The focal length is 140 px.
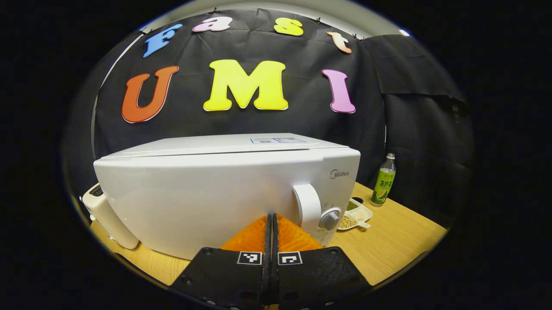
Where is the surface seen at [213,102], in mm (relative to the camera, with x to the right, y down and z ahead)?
(-230, -234, 446)

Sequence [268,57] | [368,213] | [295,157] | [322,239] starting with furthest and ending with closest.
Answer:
[268,57] > [368,213] > [322,239] > [295,157]

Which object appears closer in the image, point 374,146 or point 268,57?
point 268,57

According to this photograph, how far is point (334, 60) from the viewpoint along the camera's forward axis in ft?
1.702

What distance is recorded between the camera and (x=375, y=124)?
647 mm

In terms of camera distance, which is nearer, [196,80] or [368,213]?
[368,213]

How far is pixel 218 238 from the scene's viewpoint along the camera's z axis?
133 millimetres

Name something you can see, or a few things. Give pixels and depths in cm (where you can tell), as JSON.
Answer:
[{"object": "microwave oven", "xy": [224, 190], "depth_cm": 11.9}, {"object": "white toaster", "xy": [108, 218]}, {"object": "door handle", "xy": [307, 207], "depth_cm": 12.2}]

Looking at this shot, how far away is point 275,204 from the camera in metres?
0.137

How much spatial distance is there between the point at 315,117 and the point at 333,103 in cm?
13.1

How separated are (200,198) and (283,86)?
564mm

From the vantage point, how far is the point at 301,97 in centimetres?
53.2

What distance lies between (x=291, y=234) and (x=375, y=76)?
107.2 cm

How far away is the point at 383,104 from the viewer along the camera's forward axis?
2.077 ft

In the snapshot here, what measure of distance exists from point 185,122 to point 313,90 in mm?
555

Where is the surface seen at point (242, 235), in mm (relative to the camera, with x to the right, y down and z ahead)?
(-28, 75, 97)

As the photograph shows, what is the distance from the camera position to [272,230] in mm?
109

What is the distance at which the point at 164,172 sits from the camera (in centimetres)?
10.0
